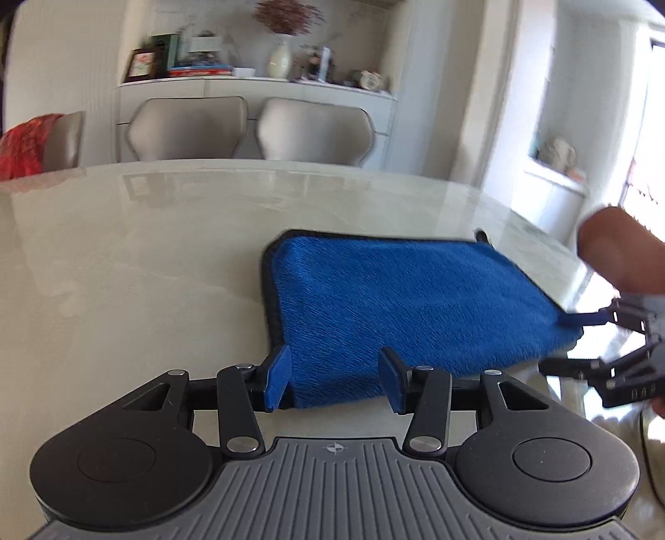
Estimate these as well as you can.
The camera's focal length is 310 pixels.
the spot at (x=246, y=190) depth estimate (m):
0.425
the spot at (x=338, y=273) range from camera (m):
0.255
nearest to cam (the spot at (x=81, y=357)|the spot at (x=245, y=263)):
spot at (x=81, y=357)
